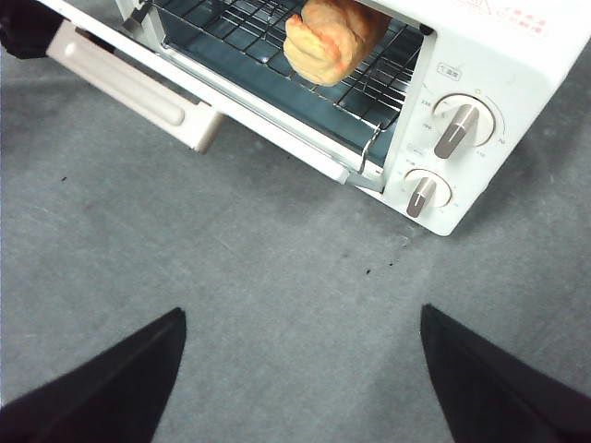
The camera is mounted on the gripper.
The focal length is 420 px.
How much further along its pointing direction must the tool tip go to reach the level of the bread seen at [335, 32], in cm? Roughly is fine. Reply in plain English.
Depth-wise, along the approach, the bread seen at [335, 32] lies in front of the fingers by 22 centimetres.
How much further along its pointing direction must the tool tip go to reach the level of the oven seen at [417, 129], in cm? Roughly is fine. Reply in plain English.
Depth-wise, along the approach, the oven seen at [417, 129] lies in front of the fingers by 17 centimetres.
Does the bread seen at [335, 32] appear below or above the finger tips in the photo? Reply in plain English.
The bread seen at [335, 32] appears above the finger tips in the photo.
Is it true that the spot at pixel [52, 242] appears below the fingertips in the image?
No.
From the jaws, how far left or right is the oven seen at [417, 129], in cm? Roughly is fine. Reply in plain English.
With respect to the gripper tips, the lateral displacement of the oven seen at [417, 129] is 7 centimetres to the right.
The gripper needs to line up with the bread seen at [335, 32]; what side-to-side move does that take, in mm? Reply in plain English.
Lining my fingers up with the bread seen at [335, 32] takes a sideways move of 23 millimetres to the right.
